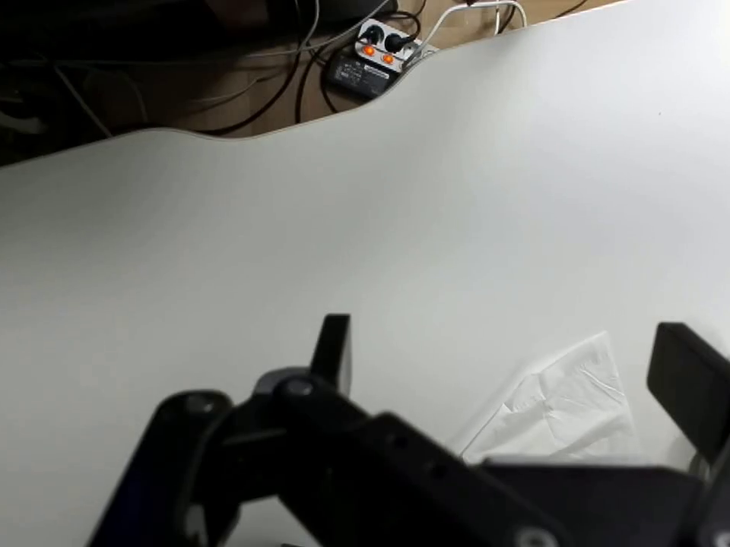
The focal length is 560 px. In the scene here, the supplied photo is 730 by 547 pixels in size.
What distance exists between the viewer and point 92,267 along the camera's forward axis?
51.3cm

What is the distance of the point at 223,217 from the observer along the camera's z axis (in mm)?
517

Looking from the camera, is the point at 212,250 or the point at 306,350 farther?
the point at 306,350

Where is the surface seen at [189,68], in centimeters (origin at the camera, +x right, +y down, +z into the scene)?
(-37.2, -43.8, 121.9)

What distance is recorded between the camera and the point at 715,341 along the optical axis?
0.644m

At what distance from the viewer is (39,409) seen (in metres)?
0.544

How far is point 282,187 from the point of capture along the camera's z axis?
1.693ft

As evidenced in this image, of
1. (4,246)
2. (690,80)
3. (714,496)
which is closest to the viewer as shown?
(714,496)

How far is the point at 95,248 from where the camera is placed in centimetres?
50.9

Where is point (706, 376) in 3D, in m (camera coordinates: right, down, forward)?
(0.080, 0.024, 0.127)

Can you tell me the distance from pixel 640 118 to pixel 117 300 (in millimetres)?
536

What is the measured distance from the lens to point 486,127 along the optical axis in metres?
0.529

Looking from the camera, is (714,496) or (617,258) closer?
(714,496)

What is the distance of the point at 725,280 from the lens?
0.620 metres

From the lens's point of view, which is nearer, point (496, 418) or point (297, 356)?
point (297, 356)

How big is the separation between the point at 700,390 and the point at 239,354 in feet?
1.556

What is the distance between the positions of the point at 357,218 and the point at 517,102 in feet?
0.622

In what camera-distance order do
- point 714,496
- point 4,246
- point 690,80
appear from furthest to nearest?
point 690,80
point 4,246
point 714,496

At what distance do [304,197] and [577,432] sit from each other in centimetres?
41.8

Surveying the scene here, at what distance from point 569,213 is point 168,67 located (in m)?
0.978

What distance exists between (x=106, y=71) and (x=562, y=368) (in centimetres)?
108.8

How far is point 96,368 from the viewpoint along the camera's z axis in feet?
1.772

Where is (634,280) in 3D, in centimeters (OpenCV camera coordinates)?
(29.8, 0.8, 60.0)
